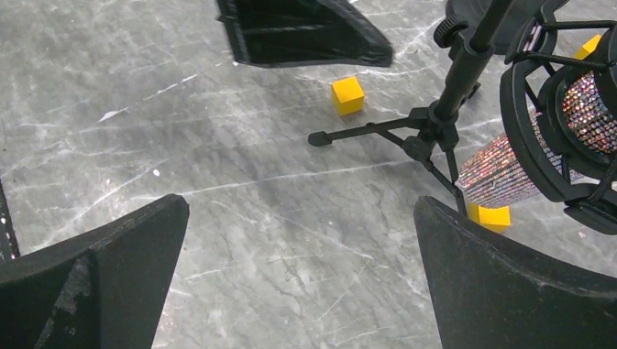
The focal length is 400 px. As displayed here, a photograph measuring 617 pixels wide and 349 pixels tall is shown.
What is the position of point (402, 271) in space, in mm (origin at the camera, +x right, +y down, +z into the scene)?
(80, 82, 338)

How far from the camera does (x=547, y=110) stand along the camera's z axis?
15.4 centimetres

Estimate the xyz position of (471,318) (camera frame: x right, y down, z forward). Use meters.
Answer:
(0.040, 0.035, 0.098)

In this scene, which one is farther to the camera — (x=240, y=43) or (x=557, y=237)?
(x=557, y=237)

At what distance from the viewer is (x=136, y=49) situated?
438mm

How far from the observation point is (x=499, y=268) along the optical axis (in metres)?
0.083

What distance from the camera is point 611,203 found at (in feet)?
0.423

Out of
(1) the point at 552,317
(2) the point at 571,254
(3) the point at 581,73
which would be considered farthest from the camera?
(2) the point at 571,254

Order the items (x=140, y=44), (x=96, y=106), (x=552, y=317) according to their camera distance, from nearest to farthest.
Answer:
(x=552, y=317) → (x=96, y=106) → (x=140, y=44)

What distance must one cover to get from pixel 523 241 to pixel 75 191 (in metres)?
0.409

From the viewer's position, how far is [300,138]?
389mm

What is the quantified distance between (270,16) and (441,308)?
155mm

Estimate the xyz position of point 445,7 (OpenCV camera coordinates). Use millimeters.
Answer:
(158, -193, 447)

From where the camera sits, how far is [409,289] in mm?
333

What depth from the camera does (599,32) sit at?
0.425 meters

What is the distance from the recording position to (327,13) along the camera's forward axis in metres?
0.188

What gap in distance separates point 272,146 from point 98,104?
191 millimetres

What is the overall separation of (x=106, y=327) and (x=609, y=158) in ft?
0.565

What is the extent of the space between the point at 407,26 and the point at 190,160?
278mm

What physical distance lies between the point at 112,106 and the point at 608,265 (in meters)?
0.487

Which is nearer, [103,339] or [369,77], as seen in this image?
[103,339]

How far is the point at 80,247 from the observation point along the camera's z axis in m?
0.094

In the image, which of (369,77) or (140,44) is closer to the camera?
(369,77)
